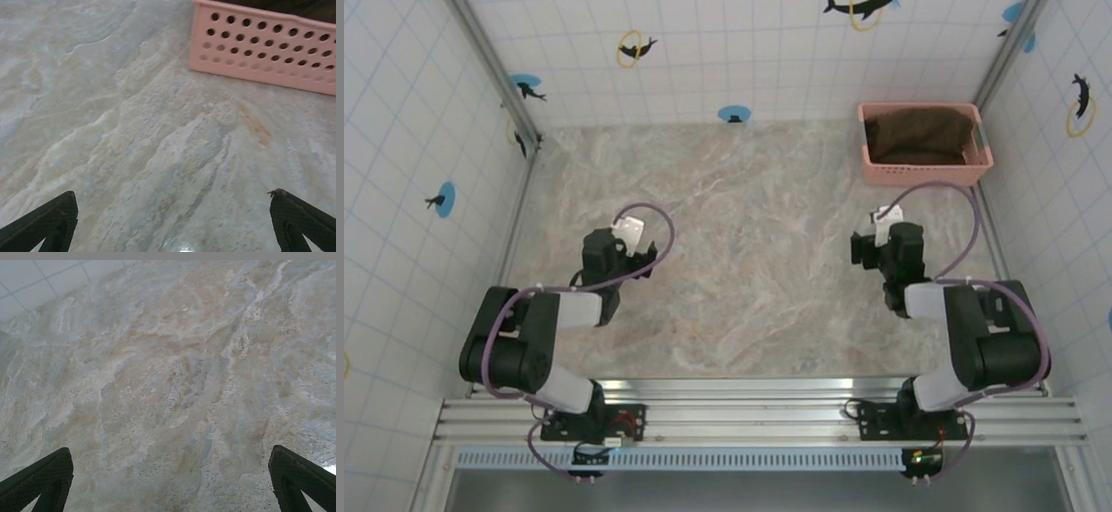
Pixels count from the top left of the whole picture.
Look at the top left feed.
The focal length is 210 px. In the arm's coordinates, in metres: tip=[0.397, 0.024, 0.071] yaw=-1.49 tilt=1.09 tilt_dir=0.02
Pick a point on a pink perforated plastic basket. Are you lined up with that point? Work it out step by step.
Pink perforated plastic basket: at (262, 52)
Where the gripper would land if lowered vertically: (163, 228)
Offset right in the image ≈ 0.097 m
Offset up in the image ≈ 0.161 m
Image right, in the arm's axes = (cos(yaw), sin(yaw)) = (cos(-1.49), sin(-1.49)) = (0.081, -0.997)
Image up, in the arm's axes = (-sin(yaw), cos(yaw)) = (0.997, 0.081)
Move = offset right * image right + offset up * image up = 0.097 * (0.081, -0.997) + 0.161 * (0.997, 0.081) = (0.168, -0.084) m
Target = tip + move = (0.397, 0.024) + (0.168, -0.084) = (0.565, -0.060) m
Length of the move = sqrt(0.168^2 + (-0.084)^2) = 0.188 m
Lined up (within 0.02 m)? 0.188 >= 0.02, so no
